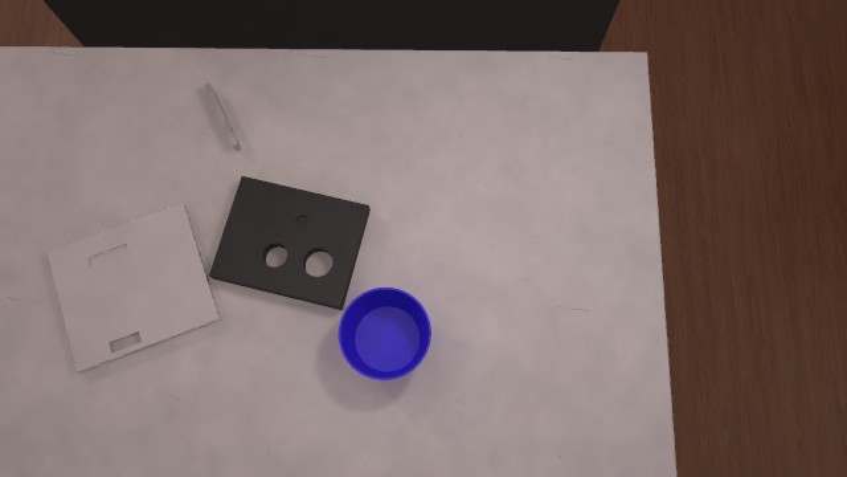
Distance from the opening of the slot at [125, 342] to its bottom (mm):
10 mm
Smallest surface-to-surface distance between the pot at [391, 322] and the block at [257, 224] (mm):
21 mm
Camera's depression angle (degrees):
74°
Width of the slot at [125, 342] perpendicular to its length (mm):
15 mm
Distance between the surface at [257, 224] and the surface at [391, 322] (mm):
231 mm
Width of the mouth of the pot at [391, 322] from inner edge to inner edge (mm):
115 mm
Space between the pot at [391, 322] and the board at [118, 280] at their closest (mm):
175 mm
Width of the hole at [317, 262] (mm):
41 mm
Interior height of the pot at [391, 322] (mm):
55 mm
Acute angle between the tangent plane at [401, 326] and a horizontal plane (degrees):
0°
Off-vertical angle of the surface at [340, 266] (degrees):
90°
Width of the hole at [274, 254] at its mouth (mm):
34 mm
